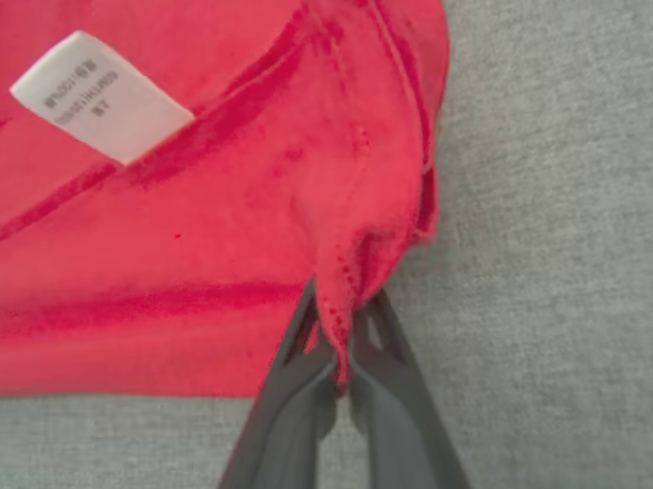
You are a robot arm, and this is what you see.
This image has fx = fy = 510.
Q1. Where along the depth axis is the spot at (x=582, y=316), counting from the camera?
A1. The spot at (x=582, y=316) sits about 9.7 cm away.

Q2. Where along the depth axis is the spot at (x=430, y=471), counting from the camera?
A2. The spot at (x=430, y=471) sits about 6.3 cm away.

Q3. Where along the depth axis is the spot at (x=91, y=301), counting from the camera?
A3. The spot at (x=91, y=301) sits about 15.4 cm away.

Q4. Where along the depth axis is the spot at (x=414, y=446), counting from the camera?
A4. The spot at (x=414, y=446) sits about 6.6 cm away.

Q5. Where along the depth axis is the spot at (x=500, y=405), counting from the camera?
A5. The spot at (x=500, y=405) sits about 9.9 cm away.

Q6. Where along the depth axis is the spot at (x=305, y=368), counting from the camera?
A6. The spot at (x=305, y=368) sits about 8.1 cm away.

